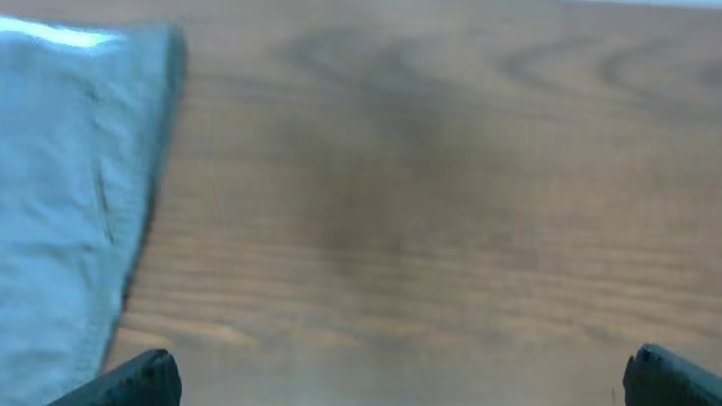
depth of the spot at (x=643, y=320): 0.347 metres
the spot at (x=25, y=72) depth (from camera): 0.389 metres
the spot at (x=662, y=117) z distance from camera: 0.414 metres
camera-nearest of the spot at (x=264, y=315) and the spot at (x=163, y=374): the spot at (x=163, y=374)
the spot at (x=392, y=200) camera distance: 0.386 metres
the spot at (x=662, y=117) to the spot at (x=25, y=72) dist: 0.536 metres
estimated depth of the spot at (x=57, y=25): 0.440 metres
